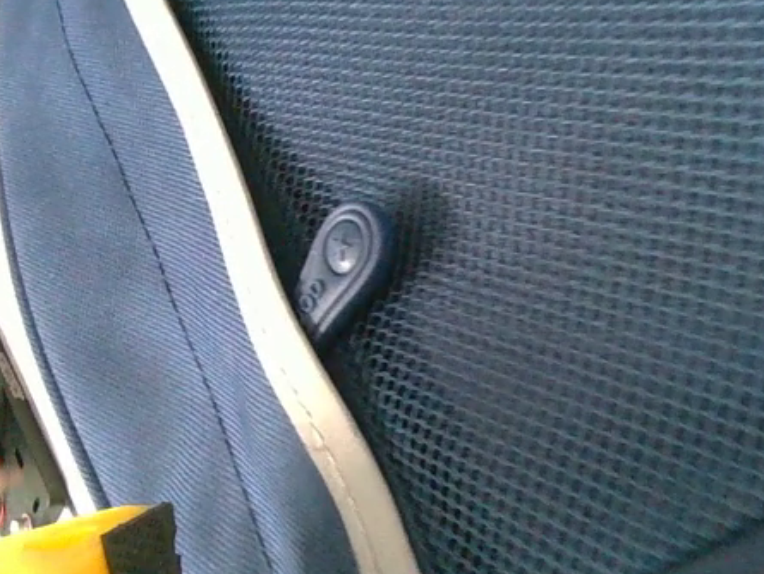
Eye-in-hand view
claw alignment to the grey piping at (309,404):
Left: 24 millimeters, then up: 14 millimeters
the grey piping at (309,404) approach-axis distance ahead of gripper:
13 millimeters
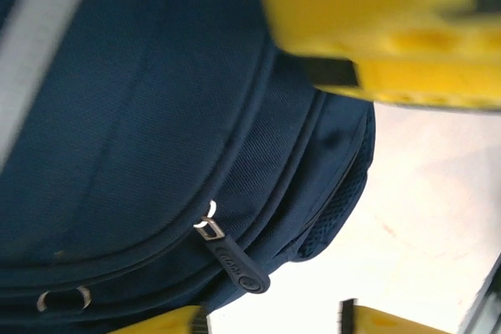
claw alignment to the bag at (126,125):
Left: 42 millimeters, then up: 51 millimeters
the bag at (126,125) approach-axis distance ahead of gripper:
23 millimeters
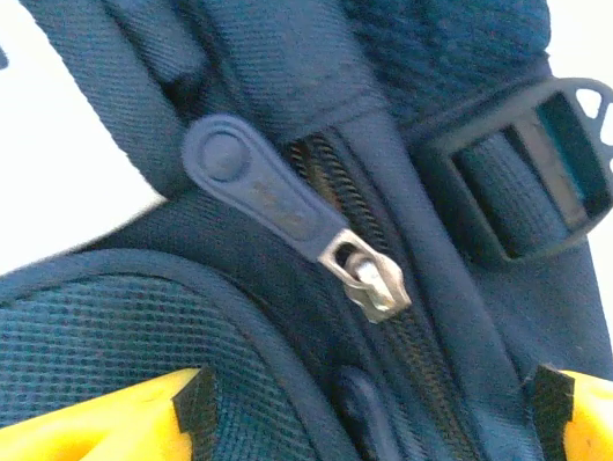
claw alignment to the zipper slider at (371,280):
Left: 1 millimeter, then up: 25 millimeters
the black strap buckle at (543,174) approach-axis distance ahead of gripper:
24 millimeters
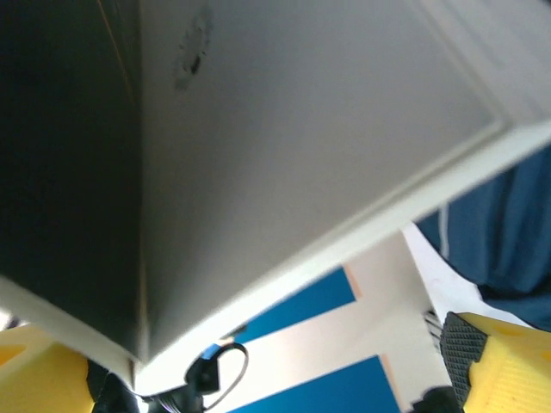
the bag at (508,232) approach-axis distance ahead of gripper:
157 millimeters
